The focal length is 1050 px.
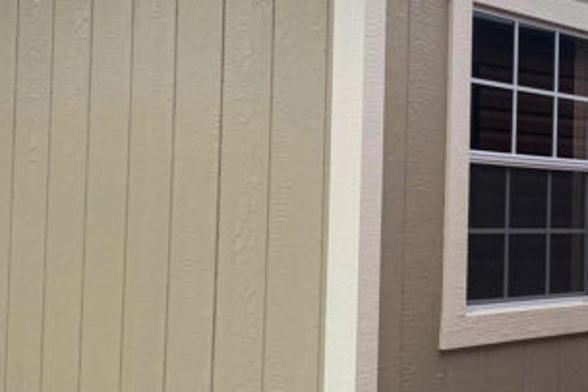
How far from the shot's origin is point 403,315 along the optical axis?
9.88ft

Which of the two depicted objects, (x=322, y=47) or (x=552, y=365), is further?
(x=552, y=365)

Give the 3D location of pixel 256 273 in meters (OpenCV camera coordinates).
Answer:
(-0.11, 0.23, 3.13)

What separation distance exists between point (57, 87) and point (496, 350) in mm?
1803

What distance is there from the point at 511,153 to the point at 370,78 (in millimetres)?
759

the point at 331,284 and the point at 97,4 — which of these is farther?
the point at 97,4

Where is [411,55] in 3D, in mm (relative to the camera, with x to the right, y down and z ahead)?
(340, -410, 3043)

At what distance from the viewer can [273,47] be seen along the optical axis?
3.13m

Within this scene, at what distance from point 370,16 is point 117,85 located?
1.09 m

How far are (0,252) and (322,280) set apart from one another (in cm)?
156

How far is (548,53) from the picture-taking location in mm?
3586

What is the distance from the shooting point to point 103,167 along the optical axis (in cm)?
364

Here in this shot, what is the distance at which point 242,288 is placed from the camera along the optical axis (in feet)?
10.4

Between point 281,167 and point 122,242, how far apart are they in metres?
0.75

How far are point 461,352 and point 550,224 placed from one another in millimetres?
667

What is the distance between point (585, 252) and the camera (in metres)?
3.79

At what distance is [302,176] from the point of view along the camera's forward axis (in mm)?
3026

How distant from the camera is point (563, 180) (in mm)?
3678

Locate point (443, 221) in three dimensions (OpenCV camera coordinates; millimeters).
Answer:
(452, 76, 3143)

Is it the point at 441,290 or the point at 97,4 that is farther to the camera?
the point at 97,4

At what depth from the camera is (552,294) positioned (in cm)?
365
